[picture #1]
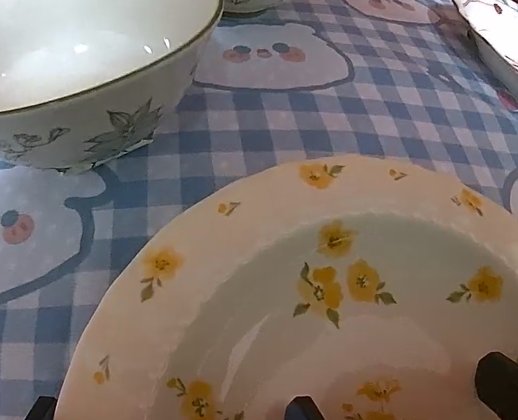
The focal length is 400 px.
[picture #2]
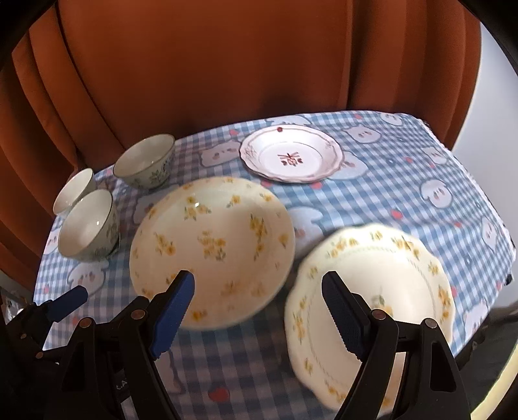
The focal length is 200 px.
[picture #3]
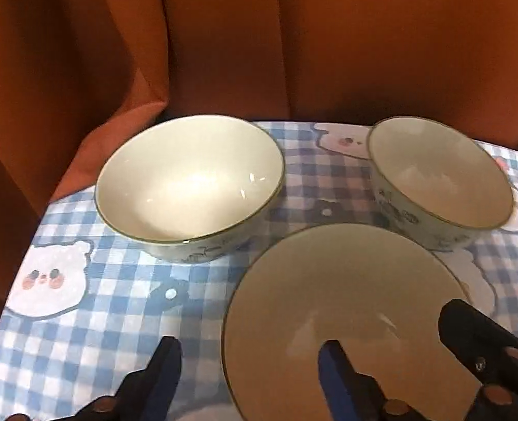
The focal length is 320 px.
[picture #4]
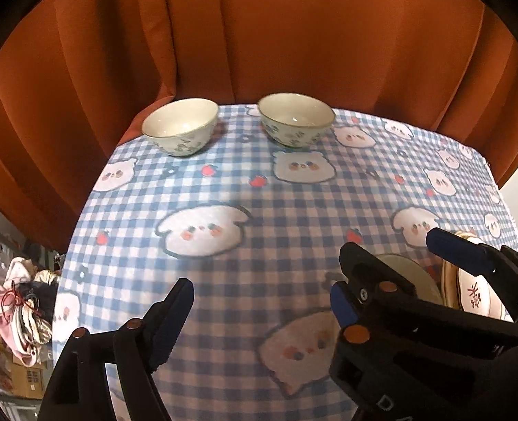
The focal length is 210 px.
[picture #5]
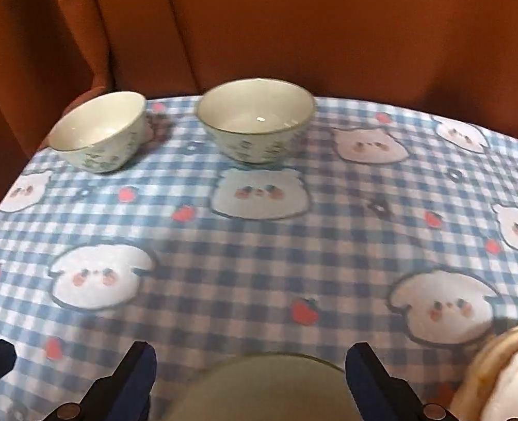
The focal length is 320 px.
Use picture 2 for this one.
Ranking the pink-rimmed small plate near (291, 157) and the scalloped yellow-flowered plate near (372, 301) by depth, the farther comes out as the pink-rimmed small plate.
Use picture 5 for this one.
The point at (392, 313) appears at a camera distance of 9 in.
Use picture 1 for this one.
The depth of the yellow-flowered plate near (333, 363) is 5 in.
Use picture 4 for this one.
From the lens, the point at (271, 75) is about 15 in away.
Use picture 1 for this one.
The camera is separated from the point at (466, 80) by 10 in.
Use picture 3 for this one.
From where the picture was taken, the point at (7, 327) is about 8 in away.
